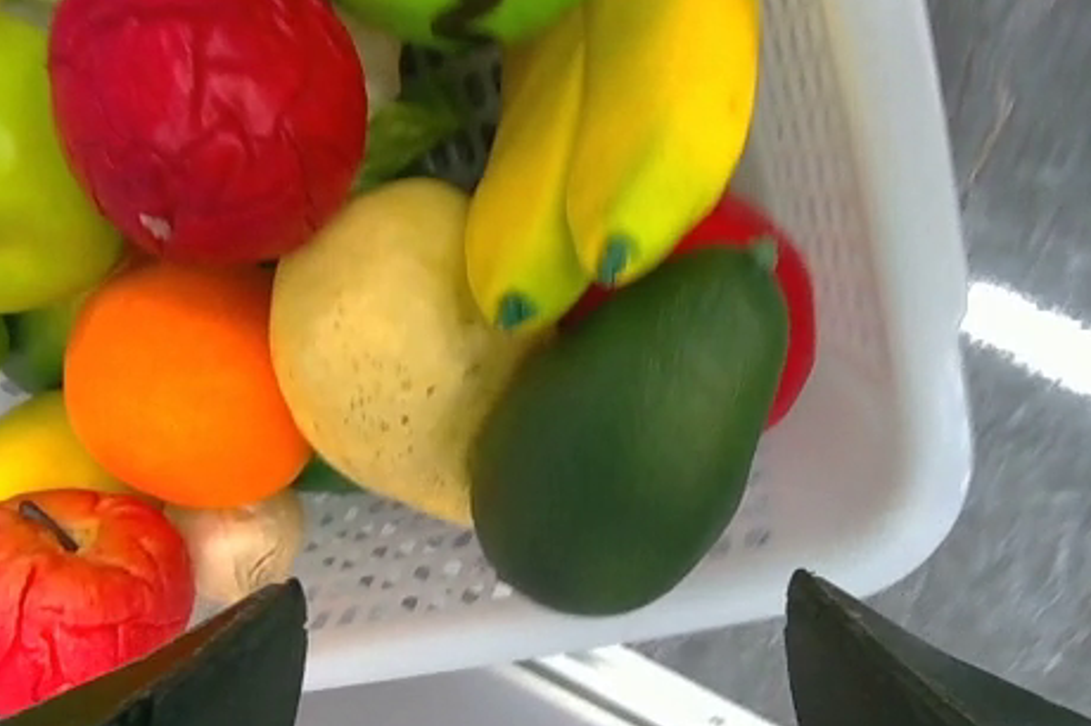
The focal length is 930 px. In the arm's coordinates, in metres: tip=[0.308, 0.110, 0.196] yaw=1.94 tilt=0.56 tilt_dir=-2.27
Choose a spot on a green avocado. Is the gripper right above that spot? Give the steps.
Green avocado: at (624, 435)
Spot straight below the gripper: (612, 490)
Gap right in the image ≈ 0.002 m
Gap up in the image ≈ 0.011 m
Image right, in the arm's axes = (cos(yaw), sin(yaw)) = (cos(1.94), sin(1.94)) = (-0.361, 0.933)
Image up, in the arm's axes = (-sin(yaw), cos(yaw)) = (-0.933, -0.361)
Move = gap right * image right + gap up * image up = 0.002 * (-0.361, 0.933) + 0.011 * (-0.933, -0.361) = (-0.011, -0.002) m
Goal = tip + move = (0.308, 0.110) + (-0.011, -0.002) = (0.297, 0.108) m
Length of the move = sqrt((-0.011)^2 + (-0.002)^2) = 0.011 m
Lined up (within 0.02 m)? 0.011 < 0.02, so yes
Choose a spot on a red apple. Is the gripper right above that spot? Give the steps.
Red apple: at (55, 601)
Spot straight below the gripper: (612, 490)
Gap right in the image ≈ -0.144 m
Gap up in the image ≈ -0.045 m
Image right, in the arm's axes = (cos(yaw), sin(yaw)) = (cos(1.94), sin(1.94)) = (-0.361, 0.933)
Image up, in the arm's axes = (-sin(yaw), cos(yaw)) = (-0.933, -0.361)
Move = gap right * image right + gap up * image up = -0.144 * (-0.361, 0.933) + (-0.045) * (-0.933, -0.361) = (0.094, -0.118) m
Goal = tip + move = (0.308, 0.110) + (0.094, -0.118) = (0.402, -0.008) m
Length of the move = sqrt(0.094^2 + (-0.118)^2) = 0.151 m
Lined up (within 0.02 m)? 0.151 >= 0.02, so no
